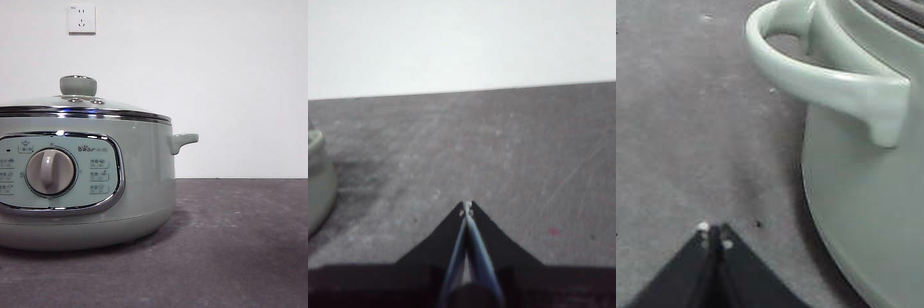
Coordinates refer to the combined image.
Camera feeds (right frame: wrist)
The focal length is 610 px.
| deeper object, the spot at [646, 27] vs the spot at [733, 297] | spot at [646, 27] |
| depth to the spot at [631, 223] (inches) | 12.0 |
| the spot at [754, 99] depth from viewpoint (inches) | 15.7 |
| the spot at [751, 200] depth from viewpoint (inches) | 12.6 |
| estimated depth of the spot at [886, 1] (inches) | 7.5 |
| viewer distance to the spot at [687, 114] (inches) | 15.2 |
